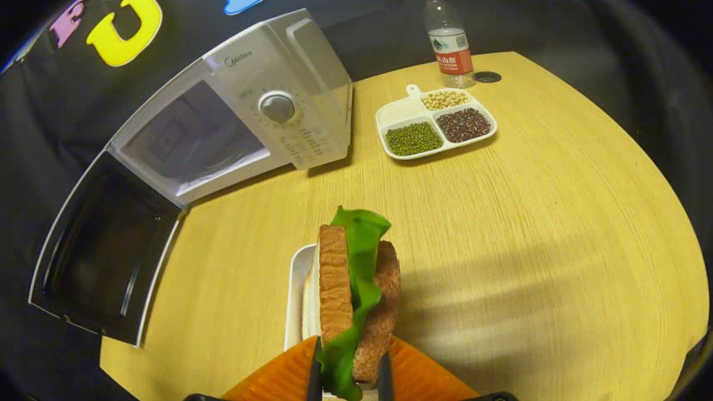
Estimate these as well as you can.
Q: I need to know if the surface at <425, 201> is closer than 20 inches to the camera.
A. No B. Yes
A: B
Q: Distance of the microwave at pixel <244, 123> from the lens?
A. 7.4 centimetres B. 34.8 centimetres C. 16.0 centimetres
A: B
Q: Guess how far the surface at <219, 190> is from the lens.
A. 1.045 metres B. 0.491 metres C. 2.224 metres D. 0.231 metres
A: B
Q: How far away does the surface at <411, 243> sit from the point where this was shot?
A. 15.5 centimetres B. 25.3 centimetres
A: B
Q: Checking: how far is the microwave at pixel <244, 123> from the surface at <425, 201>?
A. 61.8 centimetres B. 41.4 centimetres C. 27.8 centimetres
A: C
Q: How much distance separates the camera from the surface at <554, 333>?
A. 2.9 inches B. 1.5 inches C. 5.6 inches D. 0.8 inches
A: C
